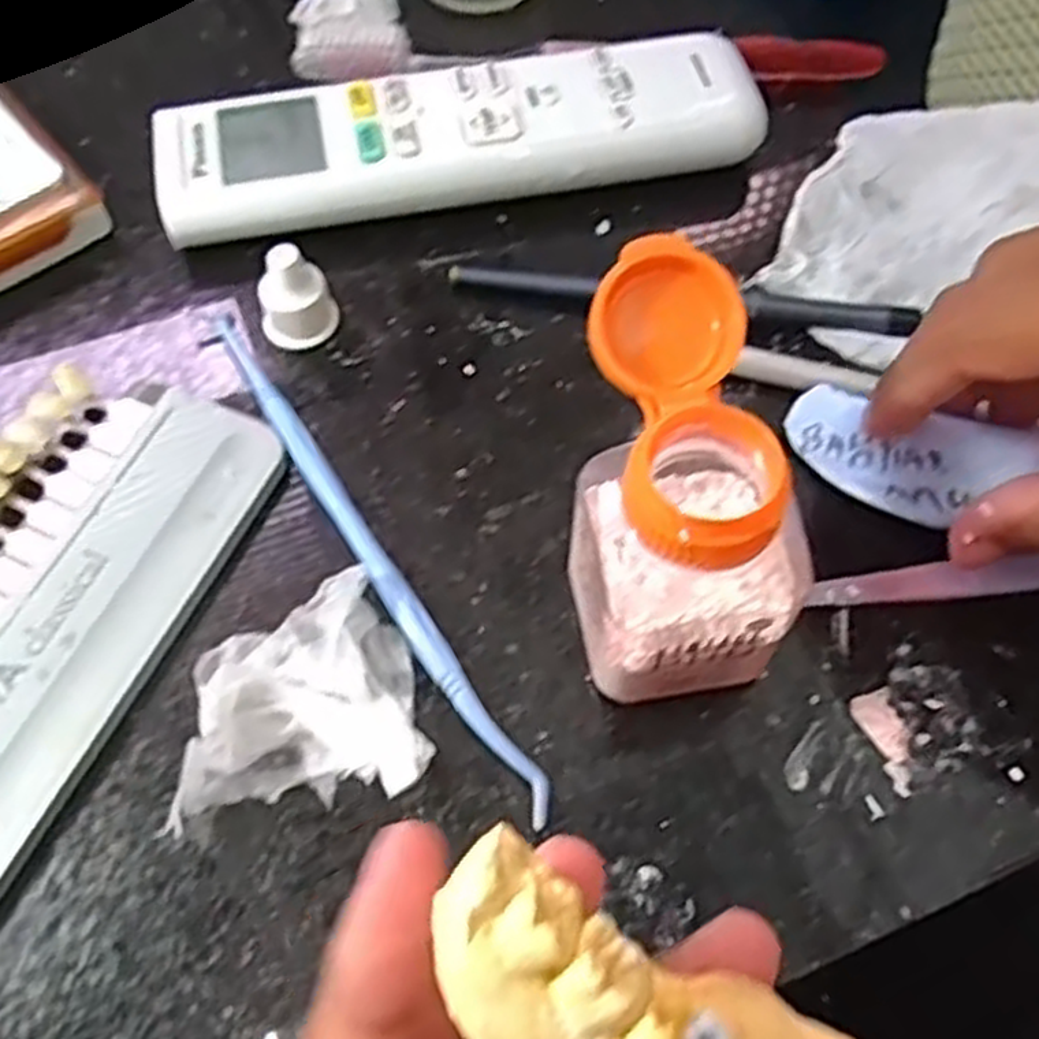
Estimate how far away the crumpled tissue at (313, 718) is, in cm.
21.8
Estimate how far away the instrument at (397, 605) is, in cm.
24.2
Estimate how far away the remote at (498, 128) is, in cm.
29.6
